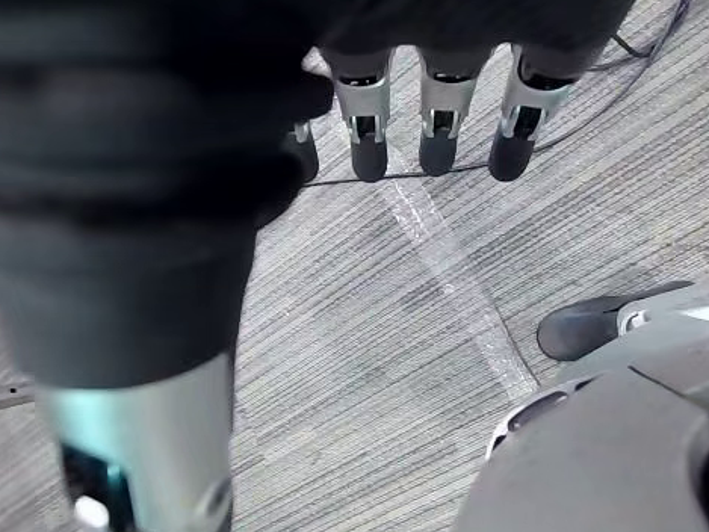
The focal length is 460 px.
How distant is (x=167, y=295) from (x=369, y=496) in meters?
0.675

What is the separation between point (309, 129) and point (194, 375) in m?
0.099

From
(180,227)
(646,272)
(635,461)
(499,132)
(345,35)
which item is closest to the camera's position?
(180,227)

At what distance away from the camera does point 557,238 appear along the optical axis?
56.6 cm

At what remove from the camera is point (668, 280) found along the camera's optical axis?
1.707ft

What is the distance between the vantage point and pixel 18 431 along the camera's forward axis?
953 mm

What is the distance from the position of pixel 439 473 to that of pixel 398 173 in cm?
41.4

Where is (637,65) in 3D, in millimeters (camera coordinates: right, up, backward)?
(331, 235, -535)

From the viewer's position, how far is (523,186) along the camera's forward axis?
583 mm

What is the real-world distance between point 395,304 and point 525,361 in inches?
7.26

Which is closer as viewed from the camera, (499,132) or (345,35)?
(345,35)

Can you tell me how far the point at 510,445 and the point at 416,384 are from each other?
493 mm

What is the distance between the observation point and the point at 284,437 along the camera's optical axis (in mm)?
705

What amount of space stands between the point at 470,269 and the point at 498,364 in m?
0.128

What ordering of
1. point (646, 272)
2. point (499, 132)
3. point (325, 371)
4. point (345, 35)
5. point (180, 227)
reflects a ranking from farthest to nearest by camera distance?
point (325, 371) > point (646, 272) > point (499, 132) > point (345, 35) > point (180, 227)

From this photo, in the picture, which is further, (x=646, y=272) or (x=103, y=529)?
(x=646, y=272)

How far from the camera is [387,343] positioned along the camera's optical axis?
0.646 metres

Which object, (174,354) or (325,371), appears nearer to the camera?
(174,354)

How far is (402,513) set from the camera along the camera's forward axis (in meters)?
0.631

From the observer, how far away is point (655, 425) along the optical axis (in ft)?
0.374

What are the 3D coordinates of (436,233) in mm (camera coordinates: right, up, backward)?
(111, 45, -625)

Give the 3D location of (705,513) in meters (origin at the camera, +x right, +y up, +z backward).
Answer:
(0.065, -0.046, -0.084)

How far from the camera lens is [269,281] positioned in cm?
72.3
